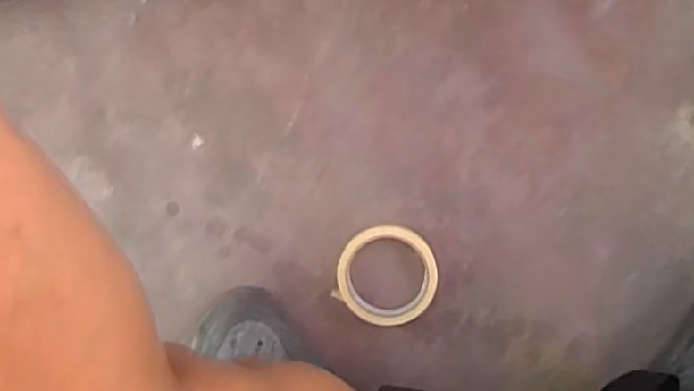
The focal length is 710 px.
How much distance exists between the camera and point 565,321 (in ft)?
2.279

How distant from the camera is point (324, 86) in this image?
2.232ft

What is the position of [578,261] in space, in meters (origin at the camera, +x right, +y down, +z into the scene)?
(0.229, 0.066, 0.690)

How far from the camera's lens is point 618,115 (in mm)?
669

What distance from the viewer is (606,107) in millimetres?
669

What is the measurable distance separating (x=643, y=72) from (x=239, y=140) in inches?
15.33

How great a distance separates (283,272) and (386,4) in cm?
27.6

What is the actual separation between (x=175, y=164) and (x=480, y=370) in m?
0.367

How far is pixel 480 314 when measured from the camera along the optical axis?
2.307 ft

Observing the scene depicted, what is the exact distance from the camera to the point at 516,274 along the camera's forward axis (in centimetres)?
69.6

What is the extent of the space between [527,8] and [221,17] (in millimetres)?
287

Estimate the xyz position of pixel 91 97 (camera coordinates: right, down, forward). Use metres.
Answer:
(-0.243, -0.093, 0.697)

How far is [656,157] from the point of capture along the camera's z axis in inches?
26.42

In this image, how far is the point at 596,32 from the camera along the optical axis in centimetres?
65.9

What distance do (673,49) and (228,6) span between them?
1.382ft

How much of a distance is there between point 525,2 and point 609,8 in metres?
0.079

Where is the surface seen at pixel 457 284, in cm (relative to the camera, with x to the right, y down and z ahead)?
(11.0, 8.8, 69.7)

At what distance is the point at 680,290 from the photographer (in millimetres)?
682
